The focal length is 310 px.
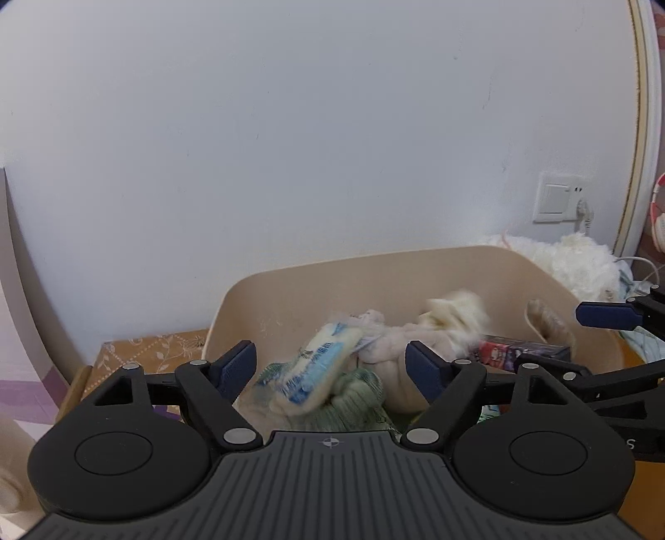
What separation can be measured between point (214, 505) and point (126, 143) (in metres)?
0.359

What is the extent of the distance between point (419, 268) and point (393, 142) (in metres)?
0.152

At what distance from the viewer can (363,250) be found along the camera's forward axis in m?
0.400

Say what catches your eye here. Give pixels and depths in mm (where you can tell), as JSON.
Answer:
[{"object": "patterned box", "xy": [153, 349], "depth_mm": 354}, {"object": "dark box", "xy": [516, 351]}, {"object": "pink plush", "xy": [386, 354]}, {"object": "beige bin", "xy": [290, 285], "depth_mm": 288}, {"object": "cream ball", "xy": [452, 315]}]

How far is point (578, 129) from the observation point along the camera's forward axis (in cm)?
36.9

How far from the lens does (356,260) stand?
0.291 m

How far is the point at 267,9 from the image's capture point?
23.1cm

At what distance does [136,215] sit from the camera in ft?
1.016

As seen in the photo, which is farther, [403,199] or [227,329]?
[403,199]

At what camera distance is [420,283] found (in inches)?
12.39

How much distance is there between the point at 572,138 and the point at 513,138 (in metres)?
0.162

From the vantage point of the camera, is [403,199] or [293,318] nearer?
[293,318]

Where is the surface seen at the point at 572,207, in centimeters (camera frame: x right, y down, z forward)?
(45.6, -12.0, 44.3)

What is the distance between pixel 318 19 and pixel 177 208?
0.266 meters

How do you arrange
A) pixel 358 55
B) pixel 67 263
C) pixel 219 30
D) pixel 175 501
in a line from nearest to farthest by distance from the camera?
pixel 175 501
pixel 219 30
pixel 358 55
pixel 67 263

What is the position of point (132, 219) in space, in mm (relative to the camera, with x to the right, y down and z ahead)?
(-239, -60, 311)

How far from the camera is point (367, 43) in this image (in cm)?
27.1

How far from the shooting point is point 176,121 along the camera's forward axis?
0.892ft
